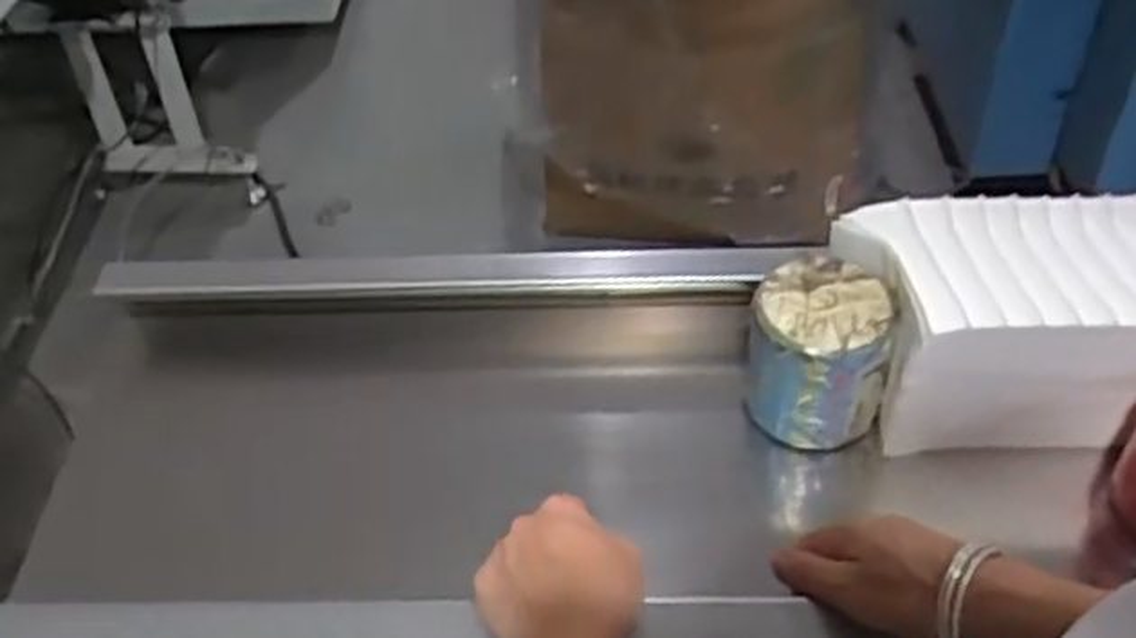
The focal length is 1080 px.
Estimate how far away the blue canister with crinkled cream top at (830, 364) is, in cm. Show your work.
Edges: (820, 253), (820, 450)
Real span ≈ 12.5 cm
Apparent span = 450 − 253 = 197 px
Depth = focal length × real span / apparent span = 1080 × 12.5 / 197 = 68.5 cm
